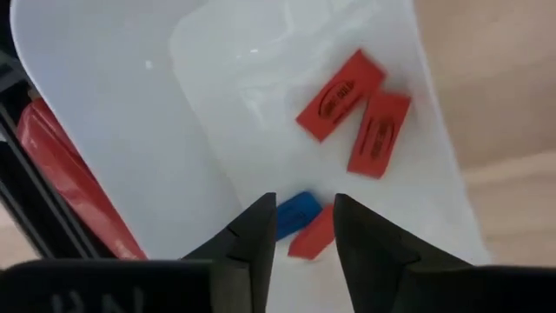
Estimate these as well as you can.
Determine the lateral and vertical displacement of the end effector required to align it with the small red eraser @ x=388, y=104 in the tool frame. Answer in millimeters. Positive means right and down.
44, -33

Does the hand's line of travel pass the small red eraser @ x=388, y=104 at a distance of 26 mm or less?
no

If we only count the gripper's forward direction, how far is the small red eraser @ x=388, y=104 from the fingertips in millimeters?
46

